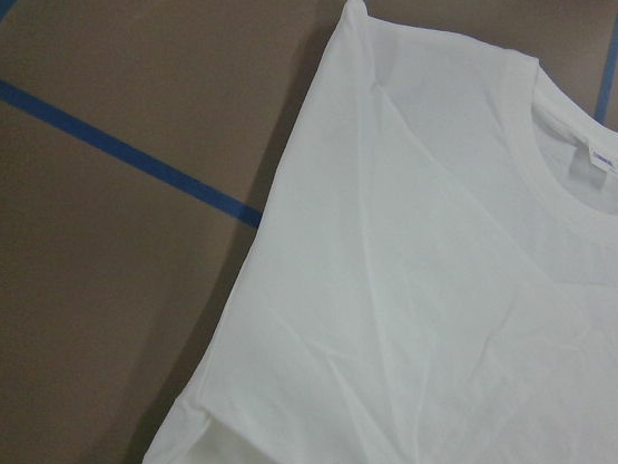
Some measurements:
lens-to-spot at pixel (385, 344) distance (inches)	12
the spot at pixel (575, 269) distance from the spot at pixel (234, 412) (inches)	10
3D dist the spot at pixel (457, 241) to the spot at pixel (23, 328) (inches)	10
the spot at pixel (20, 308) distance to camera (inches)	10
depth to the spot at pixel (114, 388) (inches)	10
camera-to-spot at pixel (23, 328) distance (inches)	10
straight-line distance the spot at pixel (114, 388) to the spot at pixel (385, 344) (inches)	6
